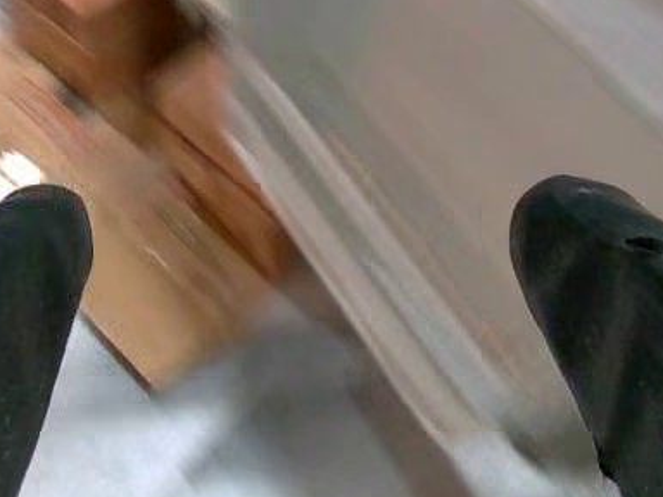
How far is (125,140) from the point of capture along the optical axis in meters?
0.924

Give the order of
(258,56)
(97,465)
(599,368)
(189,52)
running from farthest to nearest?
1. (189,52)
2. (97,465)
3. (258,56)
4. (599,368)

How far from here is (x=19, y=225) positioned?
0.079 meters

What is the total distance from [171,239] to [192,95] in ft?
0.635

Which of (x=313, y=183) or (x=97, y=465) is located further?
(x=97, y=465)

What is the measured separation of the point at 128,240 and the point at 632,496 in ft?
2.725

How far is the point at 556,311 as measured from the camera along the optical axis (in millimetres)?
96

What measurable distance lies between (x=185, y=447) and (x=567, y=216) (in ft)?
2.421

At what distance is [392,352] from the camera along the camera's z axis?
0.560m

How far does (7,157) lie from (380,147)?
24.82 inches

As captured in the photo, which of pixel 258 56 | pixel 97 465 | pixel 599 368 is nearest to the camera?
pixel 599 368

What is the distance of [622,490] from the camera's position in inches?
3.26

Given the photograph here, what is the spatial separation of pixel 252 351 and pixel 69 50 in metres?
0.451

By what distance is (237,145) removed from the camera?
0.623m

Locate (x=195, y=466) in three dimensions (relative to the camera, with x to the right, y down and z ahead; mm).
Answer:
(-146, 232, 764)

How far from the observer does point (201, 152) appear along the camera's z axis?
79.5 centimetres

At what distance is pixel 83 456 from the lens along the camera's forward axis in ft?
2.457

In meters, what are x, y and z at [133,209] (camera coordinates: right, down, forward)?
(-0.252, -0.049, 0.880)

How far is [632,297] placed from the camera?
77mm

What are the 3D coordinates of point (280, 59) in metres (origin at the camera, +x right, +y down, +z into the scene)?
(-0.037, -0.137, 0.499)

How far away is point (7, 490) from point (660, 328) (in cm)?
6.9

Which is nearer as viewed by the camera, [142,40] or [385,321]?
[385,321]

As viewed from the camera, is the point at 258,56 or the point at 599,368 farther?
the point at 258,56
